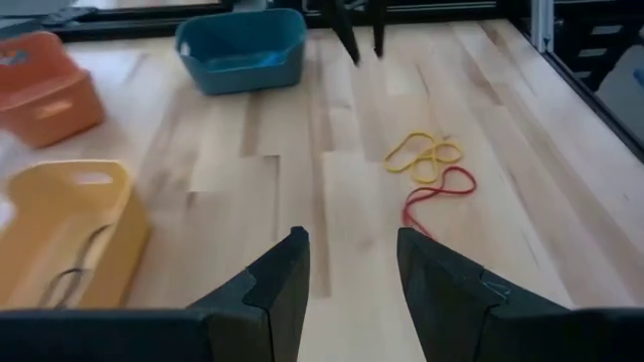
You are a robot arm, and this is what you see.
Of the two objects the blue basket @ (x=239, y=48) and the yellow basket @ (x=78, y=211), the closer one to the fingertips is the yellow basket.
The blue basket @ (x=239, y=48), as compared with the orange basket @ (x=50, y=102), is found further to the right in the image.
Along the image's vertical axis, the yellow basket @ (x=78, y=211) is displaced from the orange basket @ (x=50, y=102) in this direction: down.
